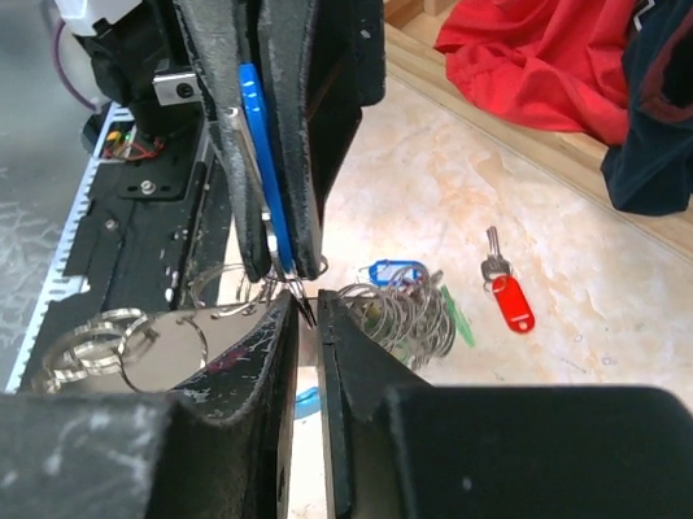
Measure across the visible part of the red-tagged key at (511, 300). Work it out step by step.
Actual size ≈ 4.7 cm
Edges: (500, 277), (526, 332)
Size in the image = √((526 - 500)² + (332 - 277)²) = 61 px
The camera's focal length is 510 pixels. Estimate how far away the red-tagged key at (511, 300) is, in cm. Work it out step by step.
Depth = focal length × actual size / size in the image = 510 × 4.7 / 61 = 39.3 cm
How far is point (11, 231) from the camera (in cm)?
50.3
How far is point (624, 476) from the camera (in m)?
0.03
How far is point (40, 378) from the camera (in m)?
0.41
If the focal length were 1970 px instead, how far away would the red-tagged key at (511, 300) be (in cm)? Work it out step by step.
Depth = focal length × actual size / size in the image = 1970 × 4.7 / 61 = 151.8 cm
